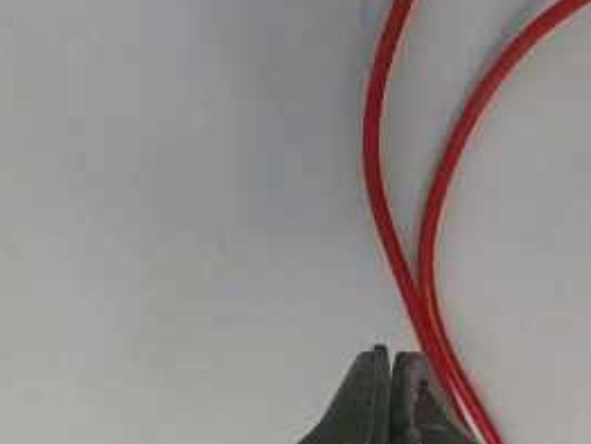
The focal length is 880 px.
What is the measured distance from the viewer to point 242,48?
16.6cm

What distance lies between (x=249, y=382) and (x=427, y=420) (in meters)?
0.082

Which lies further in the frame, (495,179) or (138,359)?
(138,359)

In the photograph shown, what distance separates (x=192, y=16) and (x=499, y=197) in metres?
0.066

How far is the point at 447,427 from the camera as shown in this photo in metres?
0.106

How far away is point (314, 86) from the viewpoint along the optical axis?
0.166 meters

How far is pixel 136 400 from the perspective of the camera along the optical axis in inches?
7.56

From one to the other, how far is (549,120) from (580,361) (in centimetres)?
5.0

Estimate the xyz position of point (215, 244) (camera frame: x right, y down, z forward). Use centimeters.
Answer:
(-1.5, 0.5, 17.9)

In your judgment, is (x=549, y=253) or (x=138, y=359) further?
(x=138, y=359)

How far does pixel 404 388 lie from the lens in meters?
0.124

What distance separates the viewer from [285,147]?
0.559 ft

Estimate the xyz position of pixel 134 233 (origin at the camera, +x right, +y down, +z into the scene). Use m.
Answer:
(-0.032, 0.002, 0.181)

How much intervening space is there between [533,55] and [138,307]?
0.093 m

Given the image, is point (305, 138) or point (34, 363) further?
point (34, 363)

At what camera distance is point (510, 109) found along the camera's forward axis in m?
0.161

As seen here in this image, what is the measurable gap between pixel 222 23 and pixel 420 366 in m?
0.073

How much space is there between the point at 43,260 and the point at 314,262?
5.5 centimetres

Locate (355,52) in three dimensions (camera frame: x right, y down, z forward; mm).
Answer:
(11, -31, 163)

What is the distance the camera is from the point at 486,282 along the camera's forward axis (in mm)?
172

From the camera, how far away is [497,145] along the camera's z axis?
6.44 inches
